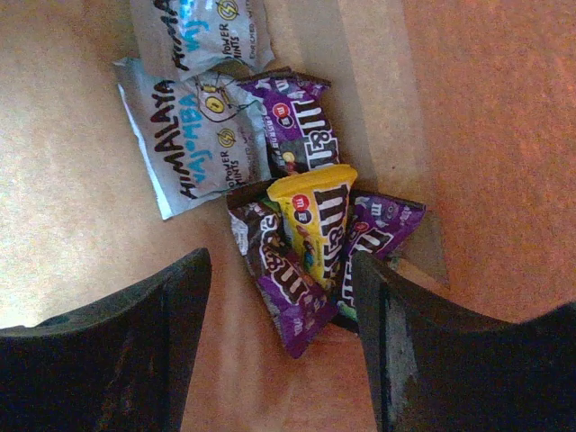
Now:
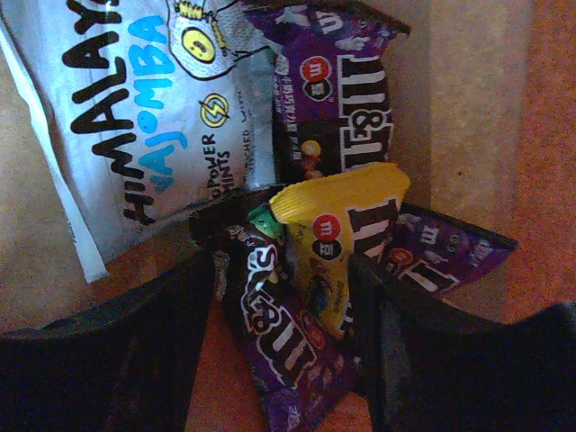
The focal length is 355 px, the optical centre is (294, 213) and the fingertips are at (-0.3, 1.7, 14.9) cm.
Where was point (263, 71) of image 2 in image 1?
[256, 114]
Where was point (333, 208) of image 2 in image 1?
[304, 190]
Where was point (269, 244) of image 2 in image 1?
[272, 213]
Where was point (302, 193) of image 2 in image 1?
[285, 183]
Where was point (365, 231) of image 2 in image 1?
[326, 204]
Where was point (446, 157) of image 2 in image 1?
[381, 157]
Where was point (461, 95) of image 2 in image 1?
[382, 117]
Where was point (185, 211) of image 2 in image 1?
[214, 193]
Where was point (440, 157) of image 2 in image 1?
[377, 158]
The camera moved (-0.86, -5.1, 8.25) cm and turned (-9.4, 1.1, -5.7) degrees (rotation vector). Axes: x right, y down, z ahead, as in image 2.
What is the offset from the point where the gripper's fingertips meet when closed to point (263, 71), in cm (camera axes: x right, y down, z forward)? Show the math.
In image 1: (256, 114)
Lens distortion: small
With the camera's turn undone = (256, 114) rotated by (9.4, -1.1, 5.7) degrees = (260, 43)
Disparity in y = 43 - 71 = -28 px
Pixels from centre = 43 - 213 = -170 px
Depth = (focal length × move down - pixels from centre × move ahead) / disparity = (355 × (-5.1) - (-170) × 8.25) / (-28) = (-1810.5 - (-1402.5)) / (-28) = -408 / (-28) = 14.6 cm
Right of the camera = (x - centre x) × depth / focal length = (263 - 294) × 14.6 / 355 = -1.3 cm
Down from the camera = (y - centre y) × depth / focal length = (71 - 213) × 14.6 / 355 = -5.8 cm
Offset = (right, down, depth) - fingertips = (-1.3, -5.8, 14.6) - (-0.3, 1.7, 14.9) = (-1.0, -7.5, -0.3) cm
Between the fingers? no
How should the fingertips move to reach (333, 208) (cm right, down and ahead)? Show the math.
In image 1: (304, 190)
Lens distortion: small
With the camera's turn undone = (304, 190) rotated by (9.4, -1.1, 5.7) degrees = (303, 131)
Disparity in y = 131 - 208 = -77 px
Pixels from centre = 131 - 213 = -82 px
Depth = (focal length × move down - pixels from centre × move ahead) / disparity = (355 × (-5.1) - (-82) × 8.25) / (-77) = (-1810.5 - (-676.5)) / (-77) = -1134 / (-77) = 14.7 cm
Right of the camera = (x - centre x) × depth / focal length = (333 - 294) × 14.7 / 355 = 1.6 cm
Down from the camera = (y - centre y) × depth / focal length = (208 - 213) × 14.7 / 355 = -0.2 cm
Offset = (right, down, depth) - fingertips = (1.6, -0.2, 14.7) - (-0.3, 1.7, 14.9) = (1.9, -1.9, -0.2) cm
Between the fingers? maybe
